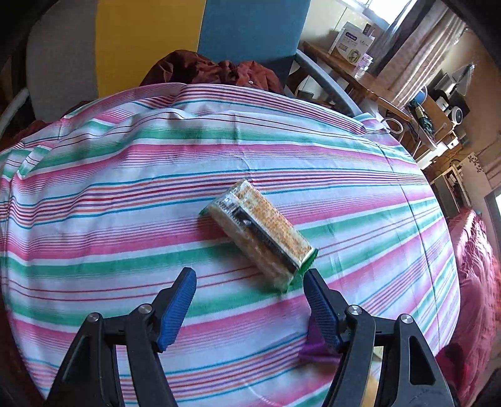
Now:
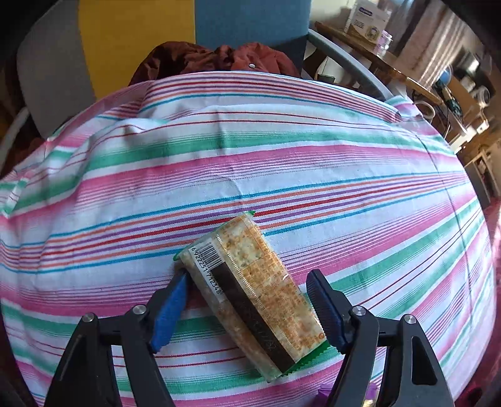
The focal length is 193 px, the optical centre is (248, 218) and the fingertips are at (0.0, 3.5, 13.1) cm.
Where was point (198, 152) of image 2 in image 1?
[220, 139]
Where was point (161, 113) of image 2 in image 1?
[191, 109]
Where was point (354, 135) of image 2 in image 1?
[324, 140]
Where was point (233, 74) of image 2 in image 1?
[243, 89]
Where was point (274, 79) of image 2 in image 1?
[270, 96]
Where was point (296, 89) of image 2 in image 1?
[284, 105]
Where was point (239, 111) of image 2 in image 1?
[248, 117]
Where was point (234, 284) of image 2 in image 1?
[249, 216]
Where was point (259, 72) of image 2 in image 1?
[260, 90]
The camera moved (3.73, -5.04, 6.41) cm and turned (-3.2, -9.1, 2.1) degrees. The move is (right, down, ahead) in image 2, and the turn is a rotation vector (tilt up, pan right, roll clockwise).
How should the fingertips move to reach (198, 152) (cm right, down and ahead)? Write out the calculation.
Match in image 1: (220, 139)
Lens distortion: small
Without the rotation = (220, 139) rotated by (3.2, 9.1, -2.1) degrees = (247, 128)
Disparity in x = 247 - 198 = 49 px
Pixels from centre = 247 - 248 = -1 px
Depth = (focal length * move right - pixels from centre * move ahead) / disparity = (193 * 3.73 - (-1) * 6.41) / 49 = (719.89 - (-6.41)) / 49 = 726.3 / 49 = 14.8 cm
Right of the camera ≈ -4.2 cm
Down from the camera ≈ -5.5 cm
From the fingertips = (right, down, depth) - fingertips = (-4.2, -5.5, 14.8) - (0.0, 3.5, 13.1) = (-4.2, -9.0, 1.7) cm
Between the fingers? no
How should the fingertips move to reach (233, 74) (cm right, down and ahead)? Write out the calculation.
Match in image 1: (243, 89)
Lens distortion: noticeable, but triangulation still works here
Without the rotation = (243, 89) rotated by (3.2, 9.1, -2.1) degrees = (269, 72)
Disparity in x = 269 - 233 = 36 px
Pixels from centre = 269 - 248 = 21 px
Depth = (focal length * move right - pixels from centre * move ahead) / disparity = (193 * 3.73 - 21 * 6.41) / 36 = (719.89 - 134.61) / 36 = 585.28 / 36 = 16.3 cm
Right of the camera ≈ -1.7 cm
Down from the camera ≈ -15.5 cm
From the fingertips = (right, down, depth) - fingertips = (-1.7, -15.5, 16.3) - (0.0, 3.5, 13.1) = (-1.7, -19.0, 3.2) cm
Between the fingers? no
